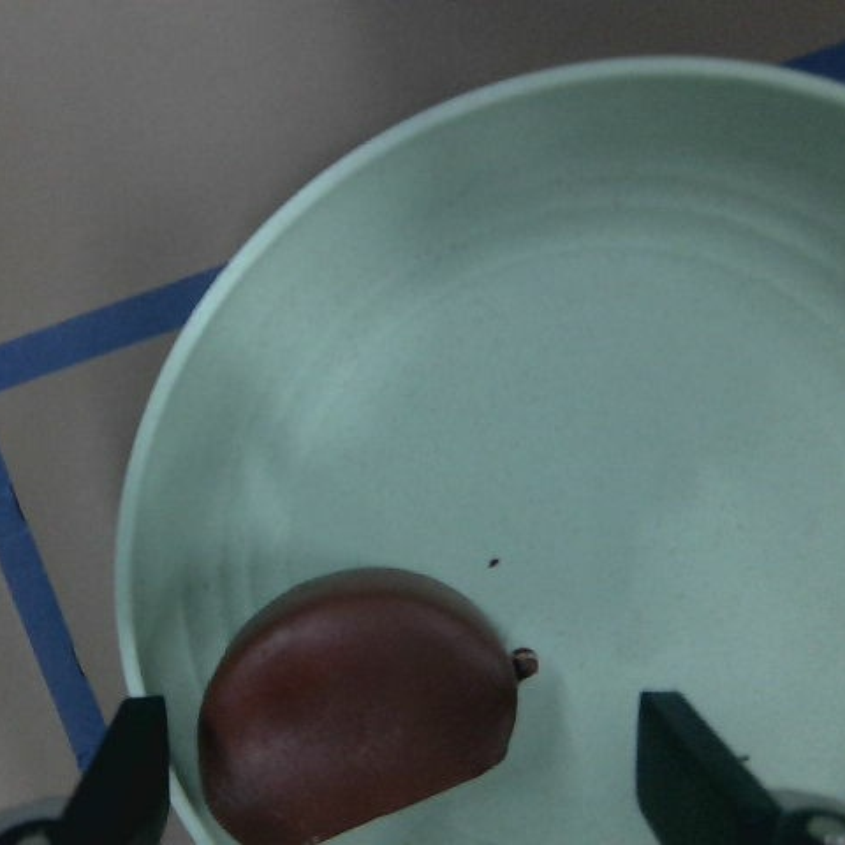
Pointing the fingers straight at the plate at (562, 335) calls for a shift of 3 cm to the right and 8 cm up.
